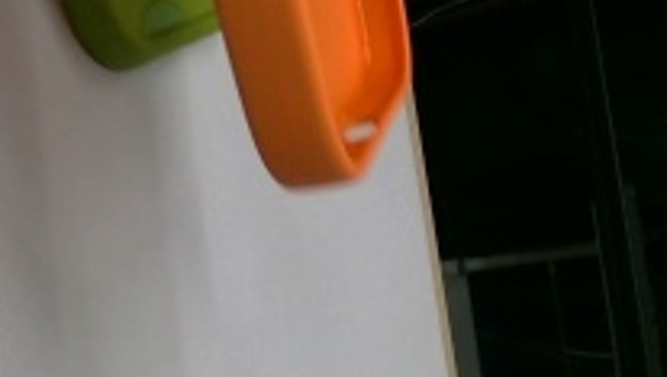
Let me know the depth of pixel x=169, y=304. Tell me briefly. Somewhere near 7.7 inches.
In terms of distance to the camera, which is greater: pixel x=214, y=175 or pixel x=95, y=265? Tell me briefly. Pixel x=214, y=175 lies farther out.
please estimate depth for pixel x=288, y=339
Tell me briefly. That's 10.2 inches.
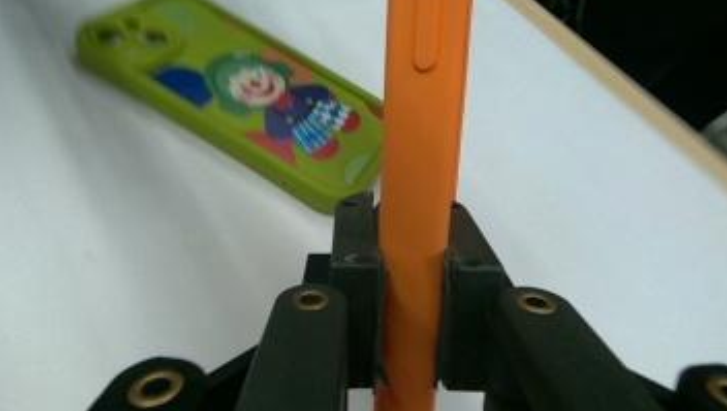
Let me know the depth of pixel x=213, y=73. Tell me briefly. Somewhere near 8.3 inches.
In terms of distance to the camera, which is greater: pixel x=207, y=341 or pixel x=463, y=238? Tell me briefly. Pixel x=207, y=341 lies farther out.
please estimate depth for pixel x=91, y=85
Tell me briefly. That's 7.8 inches.
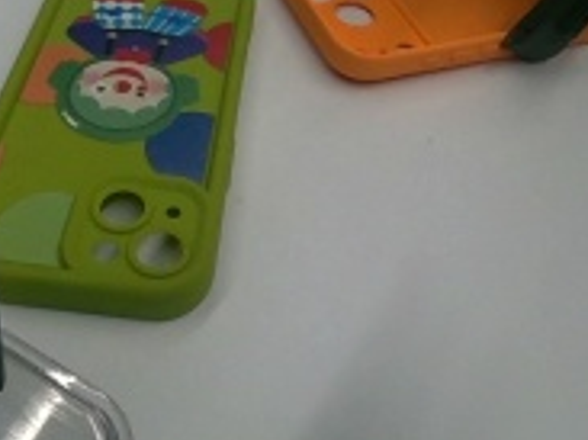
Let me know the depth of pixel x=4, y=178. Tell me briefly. Somewhere near 7.8 inches.
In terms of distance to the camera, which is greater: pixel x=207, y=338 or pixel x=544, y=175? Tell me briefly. Pixel x=544, y=175 lies farther out.
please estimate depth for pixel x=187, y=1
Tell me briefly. That's 10.2 inches.
